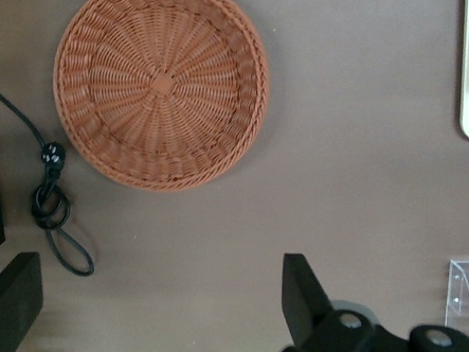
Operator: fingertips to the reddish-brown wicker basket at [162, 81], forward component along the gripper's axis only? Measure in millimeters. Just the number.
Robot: 442
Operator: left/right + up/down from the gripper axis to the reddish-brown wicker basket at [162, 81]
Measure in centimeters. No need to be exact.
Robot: left 3; up 5
